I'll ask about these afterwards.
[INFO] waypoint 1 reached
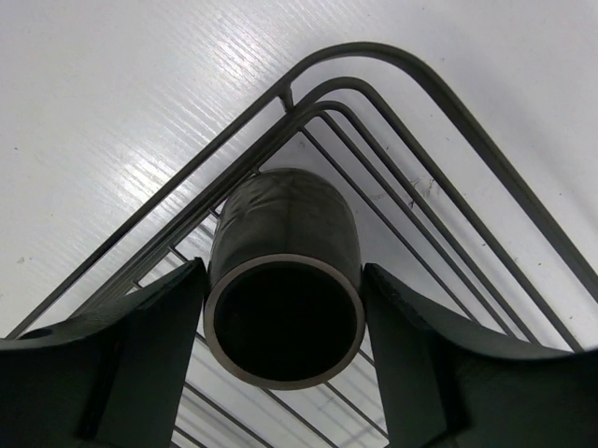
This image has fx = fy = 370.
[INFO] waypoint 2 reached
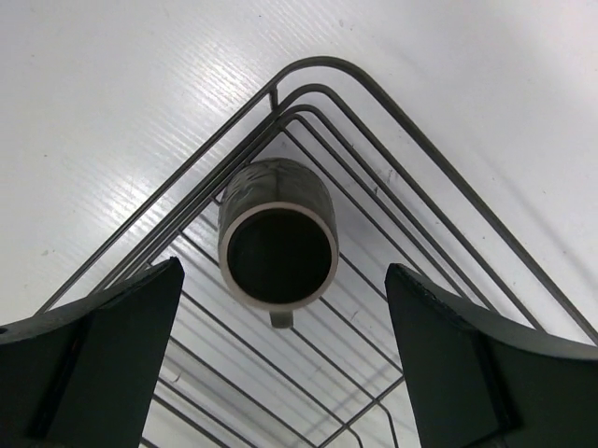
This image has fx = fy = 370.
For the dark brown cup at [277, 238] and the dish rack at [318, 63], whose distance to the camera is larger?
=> The dish rack.
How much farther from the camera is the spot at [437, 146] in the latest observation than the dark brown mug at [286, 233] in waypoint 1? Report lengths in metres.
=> 0.137 m.
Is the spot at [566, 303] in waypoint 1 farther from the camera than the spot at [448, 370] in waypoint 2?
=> Yes.
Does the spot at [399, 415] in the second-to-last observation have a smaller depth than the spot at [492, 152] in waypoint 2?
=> Yes.
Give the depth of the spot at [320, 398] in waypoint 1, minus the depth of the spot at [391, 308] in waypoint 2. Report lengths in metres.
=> 0.107 m.
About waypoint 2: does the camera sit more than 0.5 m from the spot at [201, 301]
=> No.
